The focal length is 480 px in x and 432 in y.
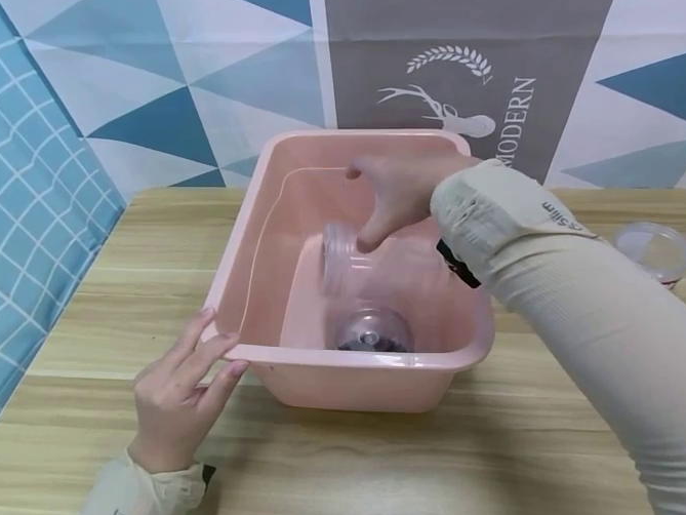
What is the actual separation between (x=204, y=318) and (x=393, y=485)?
24.8 cm

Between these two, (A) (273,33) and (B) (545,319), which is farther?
(A) (273,33)

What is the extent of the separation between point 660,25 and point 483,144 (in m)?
0.232

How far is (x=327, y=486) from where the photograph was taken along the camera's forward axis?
0.445 metres

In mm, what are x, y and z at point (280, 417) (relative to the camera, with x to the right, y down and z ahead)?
(-64, 182, 495)

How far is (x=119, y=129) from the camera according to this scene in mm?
684

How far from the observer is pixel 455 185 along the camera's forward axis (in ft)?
0.882

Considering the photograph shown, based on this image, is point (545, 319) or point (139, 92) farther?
point (139, 92)

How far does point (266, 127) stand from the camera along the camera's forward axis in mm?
659

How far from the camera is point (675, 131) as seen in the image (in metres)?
0.603

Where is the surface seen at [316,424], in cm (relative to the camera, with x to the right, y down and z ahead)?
(-2.6, 18.7, 48.7)

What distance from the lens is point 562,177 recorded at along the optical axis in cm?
68.6

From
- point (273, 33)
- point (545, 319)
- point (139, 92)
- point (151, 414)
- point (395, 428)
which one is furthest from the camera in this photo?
point (139, 92)

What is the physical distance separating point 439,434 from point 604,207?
43.6 centimetres

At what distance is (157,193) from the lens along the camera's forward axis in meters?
0.770

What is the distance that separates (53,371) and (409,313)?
41.3 centimetres

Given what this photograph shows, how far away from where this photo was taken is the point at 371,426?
0.482 meters

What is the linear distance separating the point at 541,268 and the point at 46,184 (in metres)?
0.625

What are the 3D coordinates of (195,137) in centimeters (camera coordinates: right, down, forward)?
(-21.4, -19.4, 69.3)

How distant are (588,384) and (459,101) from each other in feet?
1.532

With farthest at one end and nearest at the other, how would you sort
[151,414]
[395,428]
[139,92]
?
[139,92] → [395,428] → [151,414]

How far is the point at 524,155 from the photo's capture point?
652mm
